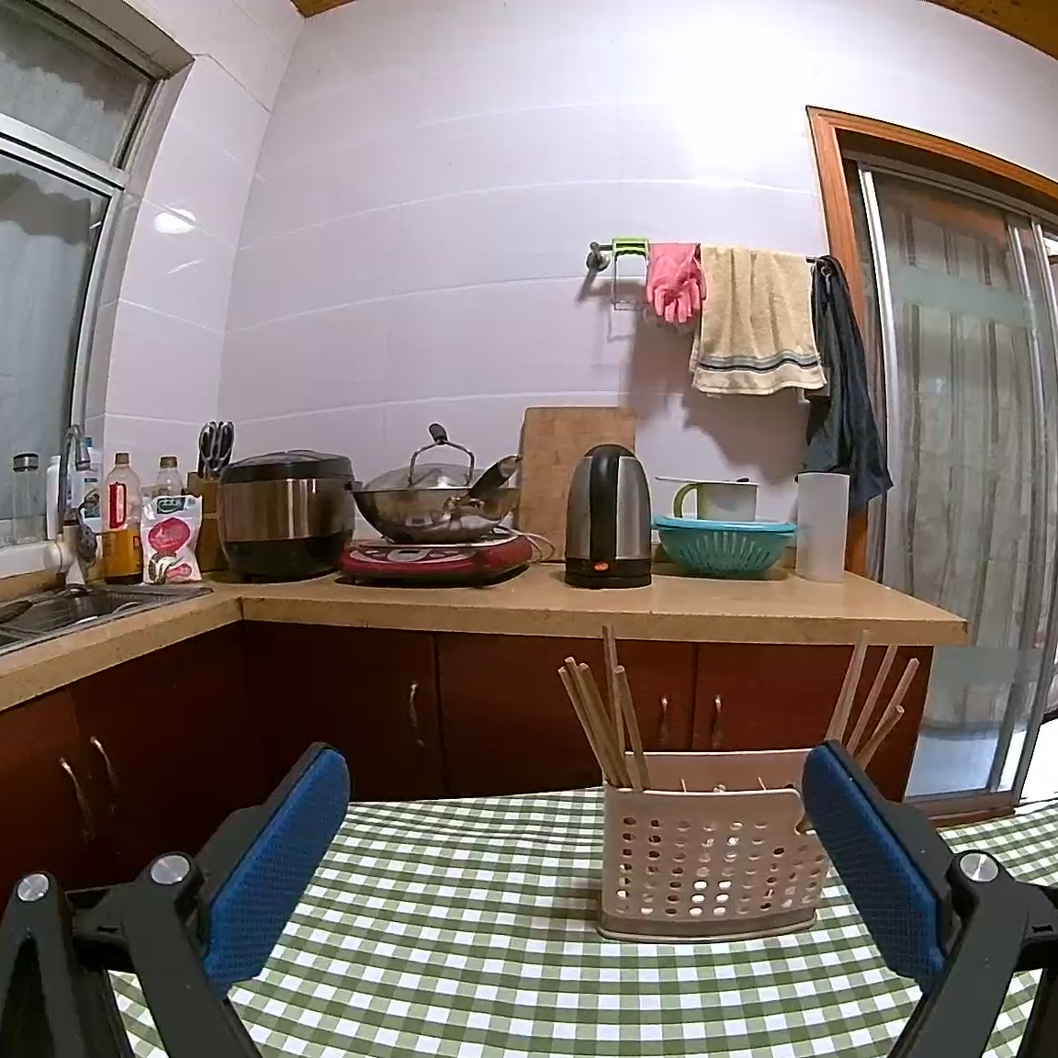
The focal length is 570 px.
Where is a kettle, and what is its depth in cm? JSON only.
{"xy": [611, 553], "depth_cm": 90.4}
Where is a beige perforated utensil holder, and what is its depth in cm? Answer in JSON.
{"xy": [697, 864], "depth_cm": 37.2}
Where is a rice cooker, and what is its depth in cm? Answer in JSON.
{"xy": [284, 503], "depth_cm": 93.0}
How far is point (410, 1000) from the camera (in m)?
0.313
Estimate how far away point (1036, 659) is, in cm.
135.3
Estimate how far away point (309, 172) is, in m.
1.231
